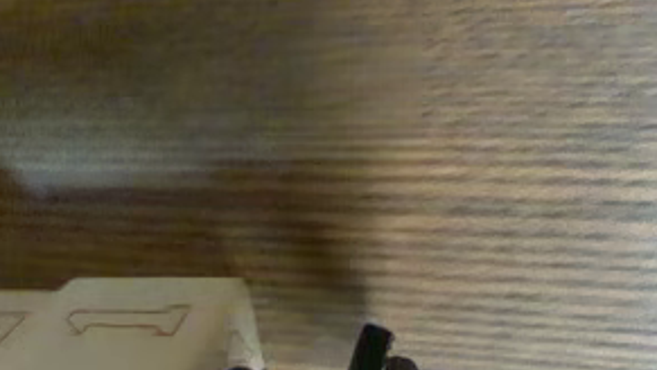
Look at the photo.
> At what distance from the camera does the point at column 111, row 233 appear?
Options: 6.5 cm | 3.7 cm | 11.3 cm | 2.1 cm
11.3 cm
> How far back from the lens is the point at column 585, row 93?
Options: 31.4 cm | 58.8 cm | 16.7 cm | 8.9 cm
8.9 cm
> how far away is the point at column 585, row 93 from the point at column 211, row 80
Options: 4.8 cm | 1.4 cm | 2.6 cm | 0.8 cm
4.8 cm
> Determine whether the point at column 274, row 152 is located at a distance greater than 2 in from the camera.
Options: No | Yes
Yes
